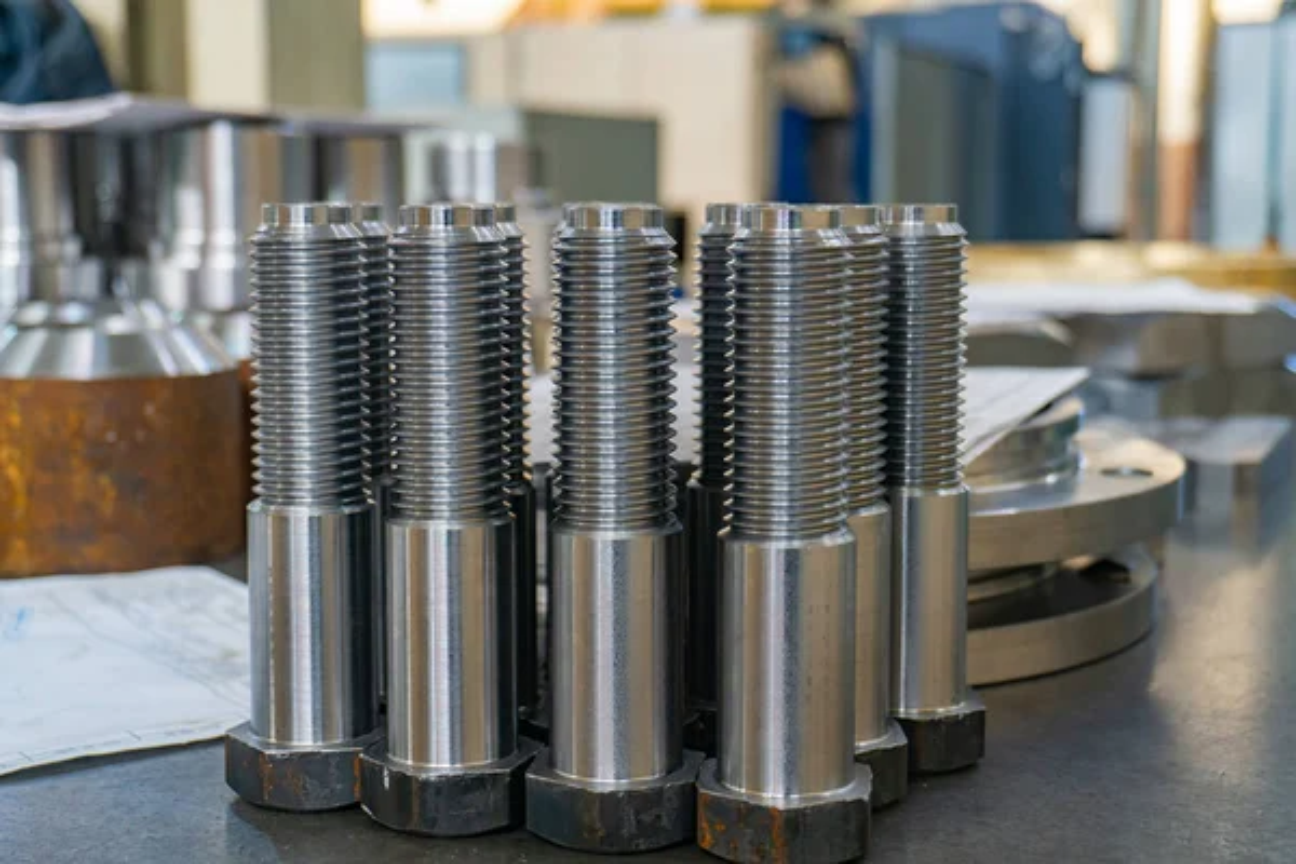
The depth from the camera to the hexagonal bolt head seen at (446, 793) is 28 in.
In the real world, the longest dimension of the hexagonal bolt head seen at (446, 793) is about 2 in.
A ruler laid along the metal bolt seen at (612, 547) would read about 7 in.
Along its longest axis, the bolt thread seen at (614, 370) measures 4 in.
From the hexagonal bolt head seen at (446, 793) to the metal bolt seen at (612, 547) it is 3 in.
